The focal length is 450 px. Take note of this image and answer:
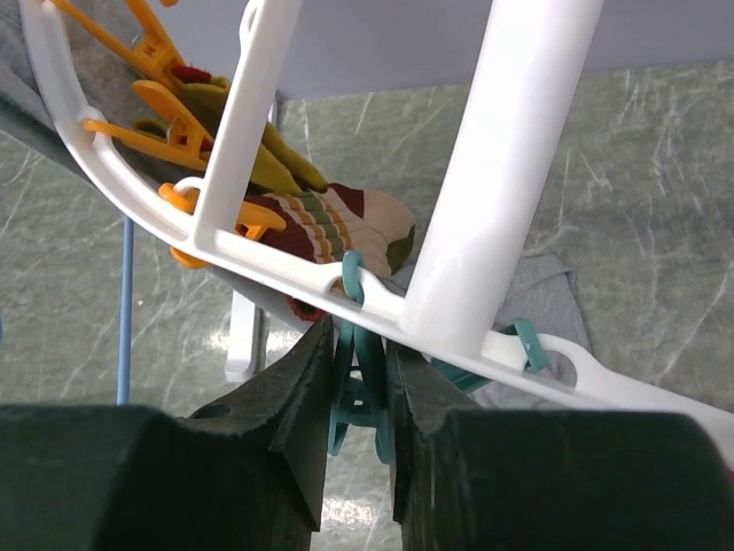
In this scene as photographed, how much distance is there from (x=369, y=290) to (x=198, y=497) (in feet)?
0.289

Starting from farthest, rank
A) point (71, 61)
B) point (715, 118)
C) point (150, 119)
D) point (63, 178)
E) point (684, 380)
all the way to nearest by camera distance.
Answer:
point (63, 178), point (715, 118), point (684, 380), point (150, 119), point (71, 61)

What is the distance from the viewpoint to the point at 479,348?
120mm

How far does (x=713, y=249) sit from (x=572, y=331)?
178 millimetres

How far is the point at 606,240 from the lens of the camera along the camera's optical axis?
49.8 centimetres

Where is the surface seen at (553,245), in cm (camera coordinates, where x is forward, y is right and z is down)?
(50.7, 20.0, -3.2)

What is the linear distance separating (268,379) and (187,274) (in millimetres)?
534

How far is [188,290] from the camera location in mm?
574

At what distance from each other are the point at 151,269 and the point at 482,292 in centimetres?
56.9

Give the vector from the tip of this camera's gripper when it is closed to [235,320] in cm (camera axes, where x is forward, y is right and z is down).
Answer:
(38.3, -16.0, 3.8)

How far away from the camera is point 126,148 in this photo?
172 mm

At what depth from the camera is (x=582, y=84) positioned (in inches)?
21.30

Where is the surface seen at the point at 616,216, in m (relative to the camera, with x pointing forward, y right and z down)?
(0.502, 0.270, -0.064)

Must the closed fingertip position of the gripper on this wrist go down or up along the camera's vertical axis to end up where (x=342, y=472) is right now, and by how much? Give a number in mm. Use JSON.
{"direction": "down", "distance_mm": 201}

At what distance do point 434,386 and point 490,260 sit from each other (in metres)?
0.045

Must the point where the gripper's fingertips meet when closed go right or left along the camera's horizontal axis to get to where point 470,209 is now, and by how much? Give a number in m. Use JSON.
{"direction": "right", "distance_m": 0.031}

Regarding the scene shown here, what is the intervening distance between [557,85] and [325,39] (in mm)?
467

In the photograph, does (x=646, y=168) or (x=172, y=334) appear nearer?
(x=646, y=168)

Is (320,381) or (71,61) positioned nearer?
(320,381)

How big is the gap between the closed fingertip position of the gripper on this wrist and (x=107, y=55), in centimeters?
14.6

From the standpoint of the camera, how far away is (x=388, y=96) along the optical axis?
1.909 ft

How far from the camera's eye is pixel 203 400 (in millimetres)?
540

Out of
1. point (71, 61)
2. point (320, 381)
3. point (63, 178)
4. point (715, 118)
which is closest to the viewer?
point (320, 381)

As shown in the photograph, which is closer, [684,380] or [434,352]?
[434,352]

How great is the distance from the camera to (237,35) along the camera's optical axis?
52.3 cm

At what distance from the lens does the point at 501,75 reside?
11.6cm

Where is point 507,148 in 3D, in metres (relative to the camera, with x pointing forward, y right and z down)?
(0.117, 0.034, -0.032)
